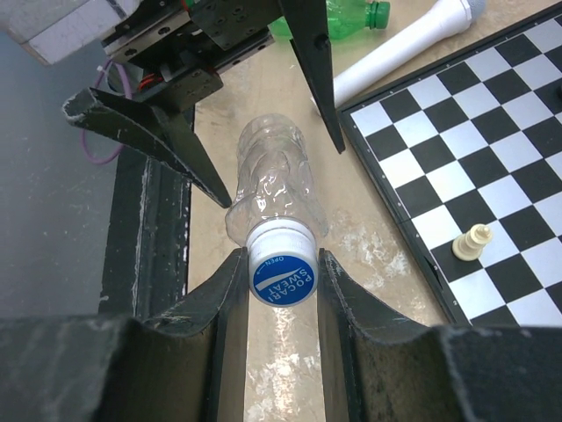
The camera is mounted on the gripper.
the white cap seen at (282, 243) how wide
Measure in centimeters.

2.7 cm

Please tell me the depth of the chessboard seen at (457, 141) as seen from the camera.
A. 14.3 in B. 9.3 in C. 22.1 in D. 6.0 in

A. 14.3 in

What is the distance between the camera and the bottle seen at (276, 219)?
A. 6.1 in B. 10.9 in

A. 6.1 in

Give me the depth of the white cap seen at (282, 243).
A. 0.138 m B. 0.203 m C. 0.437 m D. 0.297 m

A. 0.138 m

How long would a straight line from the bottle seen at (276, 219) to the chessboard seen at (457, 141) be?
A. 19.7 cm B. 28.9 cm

B. 28.9 cm

